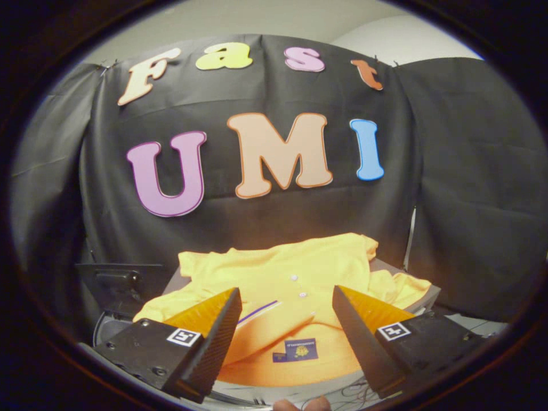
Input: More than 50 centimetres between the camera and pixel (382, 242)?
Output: yep
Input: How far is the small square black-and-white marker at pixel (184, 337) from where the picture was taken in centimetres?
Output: 5.8 centimetres
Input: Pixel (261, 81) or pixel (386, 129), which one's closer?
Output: pixel (261, 81)
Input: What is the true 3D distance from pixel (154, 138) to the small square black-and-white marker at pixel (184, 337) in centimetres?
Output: 65.0 centimetres
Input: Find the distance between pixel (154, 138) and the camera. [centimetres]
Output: 49.4 centimetres
